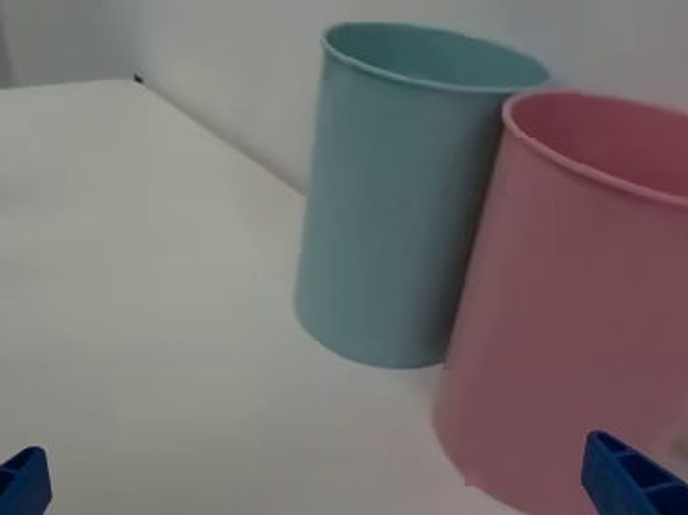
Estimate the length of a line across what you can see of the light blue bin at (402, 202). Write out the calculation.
Physical size ≈ 26.8 cm
Opposite edges: (337, 354), (446, 29)
Size in pixels = √((446 - 337)² + (354 - 29)²) = 343 px
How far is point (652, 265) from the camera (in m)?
0.337
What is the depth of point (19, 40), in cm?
132.1
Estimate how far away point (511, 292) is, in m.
0.397
